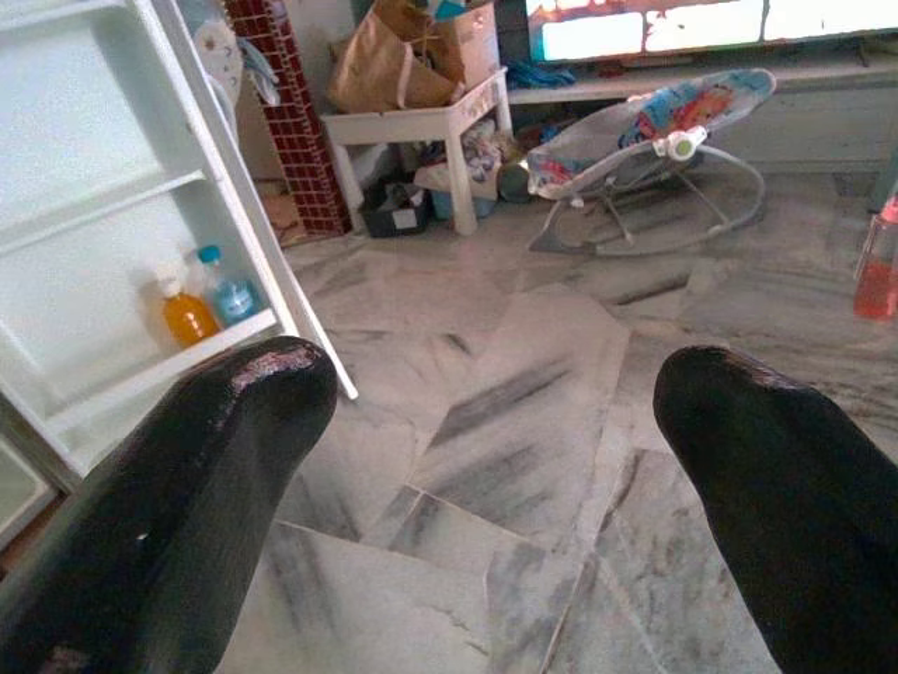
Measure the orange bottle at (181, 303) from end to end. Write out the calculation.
Real size ≈ 10.2 cm
Endpoints: (168, 277), (199, 340)
Apparent size = √((199 - 168)² + (340 - 277)²) = 70 px
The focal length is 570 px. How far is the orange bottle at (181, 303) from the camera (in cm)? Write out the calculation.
Depth = focal length × real size / apparent size = 570 × 10.2 / 70 = 83.1 cm
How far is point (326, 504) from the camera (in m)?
1.058
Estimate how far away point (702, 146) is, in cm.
139.8
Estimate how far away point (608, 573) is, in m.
0.857
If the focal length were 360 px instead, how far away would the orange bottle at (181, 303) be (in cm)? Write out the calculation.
Depth = focal length × real size / apparent size = 360 × 10.2 / 70 = 52.5 cm
